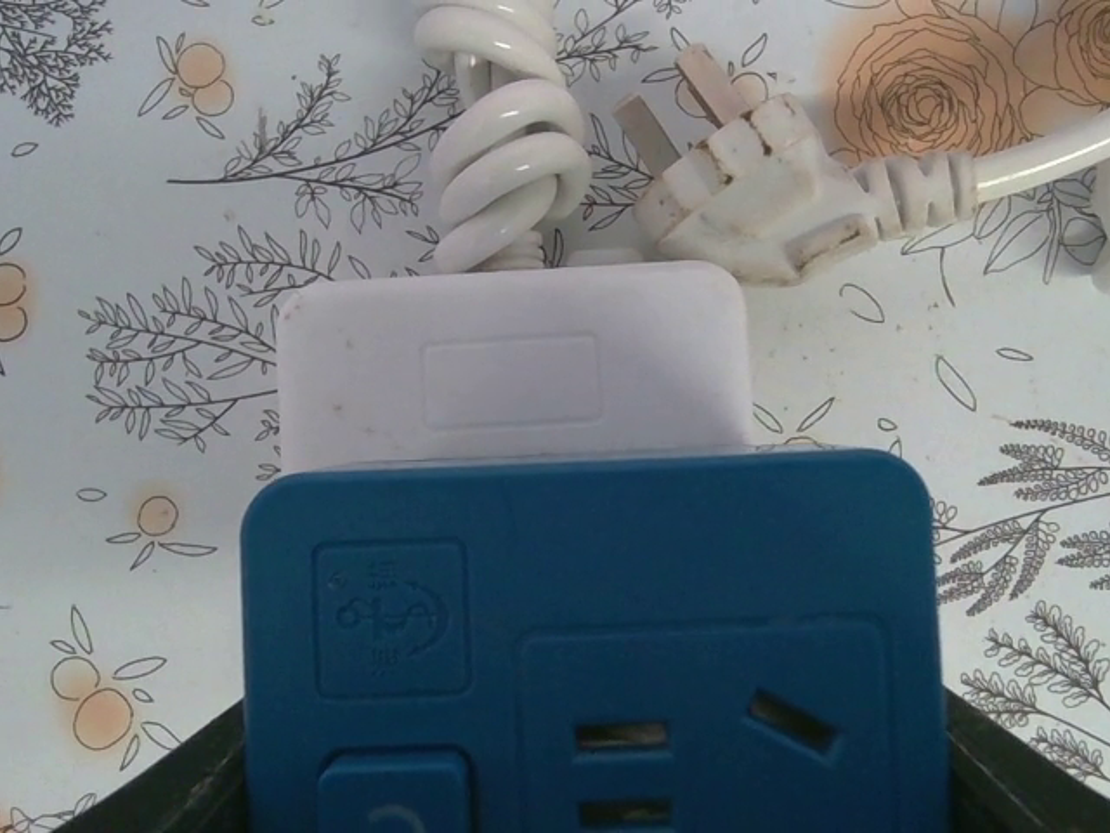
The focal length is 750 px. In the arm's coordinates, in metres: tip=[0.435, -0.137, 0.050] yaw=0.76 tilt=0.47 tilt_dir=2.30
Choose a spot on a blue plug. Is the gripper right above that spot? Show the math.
Blue plug: at (580, 646)
Going straight down, the gripper lands at: (600, 686)
Gap right in the picture ≈ -0.002 m
Gap up in the picture ≈ 0.014 m
Picture right, in the arm's axes = (cos(yaw), sin(yaw)) = (cos(0.76), sin(0.76)) = (0.725, 0.689)
Picture up, in the arm's axes = (-sin(yaw), cos(yaw)) = (-0.689, 0.725)
Move = gap right · picture right + gap up · picture up = -0.002 · (0.725, 0.689) + 0.014 · (-0.689, 0.725) = (-0.011, 0.009) m
Goal = tip + move = (0.435, -0.137) + (-0.011, 0.009) = (0.424, -0.128) m
Distance to move = √((-0.011)² + 0.009²) = 0.014 m
Lined up (within 0.02 m)? 0.014 < 0.02, so yes
